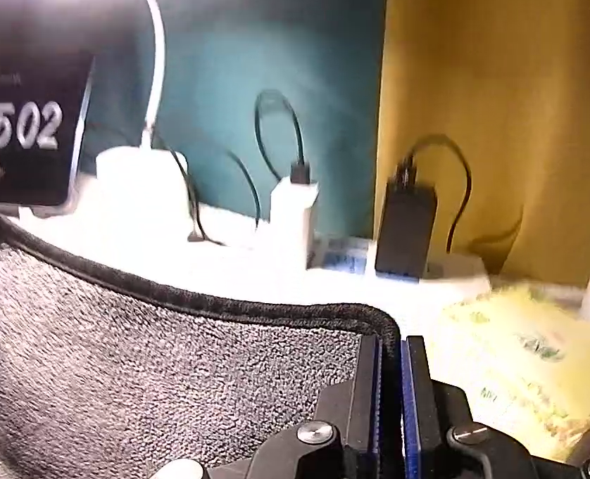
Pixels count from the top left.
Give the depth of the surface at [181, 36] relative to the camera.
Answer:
36.0cm
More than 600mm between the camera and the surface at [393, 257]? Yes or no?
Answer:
No
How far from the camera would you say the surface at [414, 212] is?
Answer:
30.2cm
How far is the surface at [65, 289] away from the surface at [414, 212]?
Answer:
23.3cm
